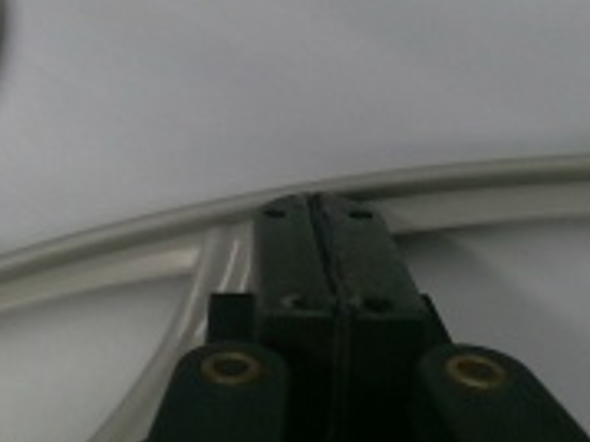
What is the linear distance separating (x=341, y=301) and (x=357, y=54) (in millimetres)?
70

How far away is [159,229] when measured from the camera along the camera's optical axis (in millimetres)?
98

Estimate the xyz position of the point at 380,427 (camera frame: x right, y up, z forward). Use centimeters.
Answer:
(0.9, -2.2, 7.7)

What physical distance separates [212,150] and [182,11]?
0.030 metres

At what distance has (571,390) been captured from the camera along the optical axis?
0.356 ft

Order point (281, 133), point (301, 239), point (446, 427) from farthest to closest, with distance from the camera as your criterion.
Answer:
1. point (281, 133)
2. point (301, 239)
3. point (446, 427)

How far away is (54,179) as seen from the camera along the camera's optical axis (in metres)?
0.127

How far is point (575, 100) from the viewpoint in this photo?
13.3cm

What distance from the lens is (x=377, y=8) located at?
0.138m

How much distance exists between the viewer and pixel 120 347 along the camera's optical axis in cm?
9.8

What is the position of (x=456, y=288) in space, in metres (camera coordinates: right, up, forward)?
(0.022, -0.009, 0.099)

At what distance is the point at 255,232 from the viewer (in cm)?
9.2

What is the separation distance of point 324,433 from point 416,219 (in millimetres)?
34

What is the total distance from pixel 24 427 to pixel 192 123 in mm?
61

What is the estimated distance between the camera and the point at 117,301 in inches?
3.98

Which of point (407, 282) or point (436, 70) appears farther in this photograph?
point (436, 70)

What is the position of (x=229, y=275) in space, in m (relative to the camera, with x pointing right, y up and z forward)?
(-0.009, -0.007, 0.098)

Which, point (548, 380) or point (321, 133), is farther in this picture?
point (321, 133)

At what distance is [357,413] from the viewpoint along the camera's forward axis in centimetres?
7.7

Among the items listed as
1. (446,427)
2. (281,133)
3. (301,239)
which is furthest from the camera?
(281,133)

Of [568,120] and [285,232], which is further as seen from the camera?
[568,120]

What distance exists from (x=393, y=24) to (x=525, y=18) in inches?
0.98

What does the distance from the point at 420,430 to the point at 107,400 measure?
4.4 cm
